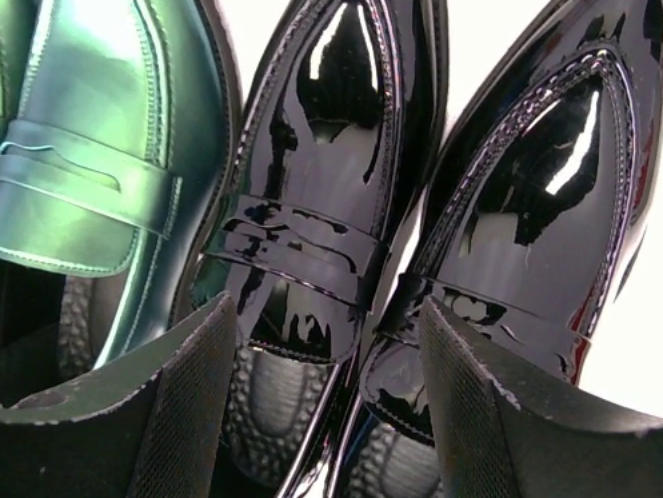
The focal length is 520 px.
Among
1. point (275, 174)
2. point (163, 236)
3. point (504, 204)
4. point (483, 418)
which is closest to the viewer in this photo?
point (483, 418)

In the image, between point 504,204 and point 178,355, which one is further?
point 504,204

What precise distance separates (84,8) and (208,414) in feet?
0.669

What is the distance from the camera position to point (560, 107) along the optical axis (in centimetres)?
19.0

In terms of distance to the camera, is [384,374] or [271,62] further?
[271,62]

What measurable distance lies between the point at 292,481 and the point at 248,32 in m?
0.217

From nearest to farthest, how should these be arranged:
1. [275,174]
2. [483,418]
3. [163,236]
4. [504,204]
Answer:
[483,418], [504,204], [275,174], [163,236]

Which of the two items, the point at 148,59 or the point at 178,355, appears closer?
the point at 178,355

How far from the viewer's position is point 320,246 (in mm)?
212

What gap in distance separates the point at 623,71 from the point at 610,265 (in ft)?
0.241

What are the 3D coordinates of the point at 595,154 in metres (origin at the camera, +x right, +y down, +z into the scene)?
(0.098, -0.035, 0.190)

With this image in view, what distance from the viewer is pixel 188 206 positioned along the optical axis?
265mm

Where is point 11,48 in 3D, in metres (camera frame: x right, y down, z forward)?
(-0.162, -0.101, 0.262)

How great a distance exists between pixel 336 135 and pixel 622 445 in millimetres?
182

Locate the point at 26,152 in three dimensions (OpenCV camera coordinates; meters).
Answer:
(-0.141, -0.044, 0.239)

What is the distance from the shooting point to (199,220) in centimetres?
27.8

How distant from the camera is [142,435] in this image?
0.079 metres

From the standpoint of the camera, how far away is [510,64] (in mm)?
207

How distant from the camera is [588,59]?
184 millimetres

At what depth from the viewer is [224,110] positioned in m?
0.269

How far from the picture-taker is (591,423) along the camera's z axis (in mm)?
61

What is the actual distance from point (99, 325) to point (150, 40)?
16.6 cm

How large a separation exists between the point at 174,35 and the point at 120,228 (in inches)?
3.68
